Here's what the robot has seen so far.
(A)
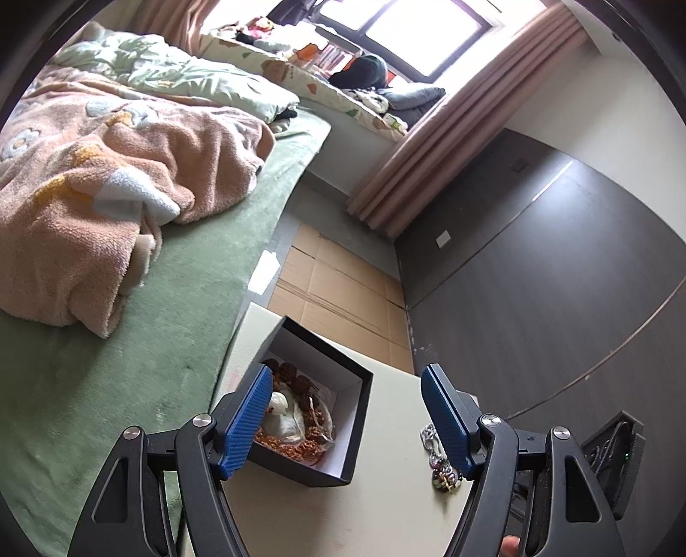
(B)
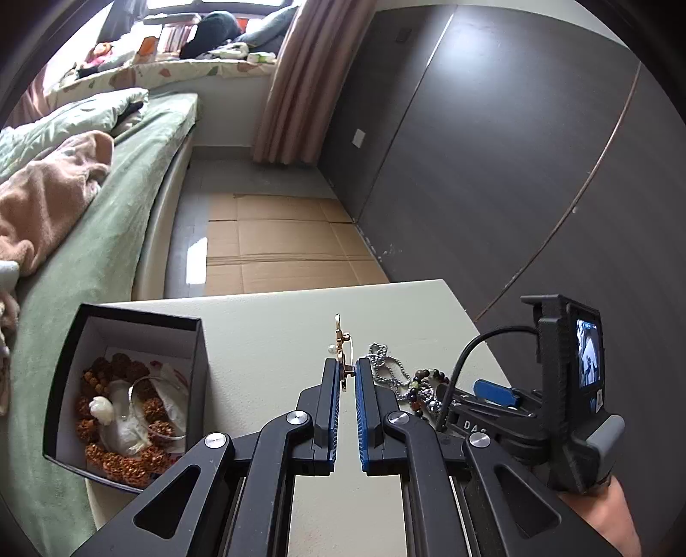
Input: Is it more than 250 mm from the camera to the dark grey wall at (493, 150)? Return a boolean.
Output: true
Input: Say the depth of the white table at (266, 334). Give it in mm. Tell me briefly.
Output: Around 224 mm.
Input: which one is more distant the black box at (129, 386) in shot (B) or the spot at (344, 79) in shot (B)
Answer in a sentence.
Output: The spot at (344, 79) in shot (B) is deeper.
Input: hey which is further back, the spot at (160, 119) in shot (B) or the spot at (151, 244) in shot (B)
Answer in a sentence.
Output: The more distant is the spot at (160, 119) in shot (B).
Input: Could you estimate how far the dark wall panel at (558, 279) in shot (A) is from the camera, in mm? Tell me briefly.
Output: About 671 mm.
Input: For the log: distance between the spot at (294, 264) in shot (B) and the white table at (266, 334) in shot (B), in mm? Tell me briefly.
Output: Around 734 mm, point to point.
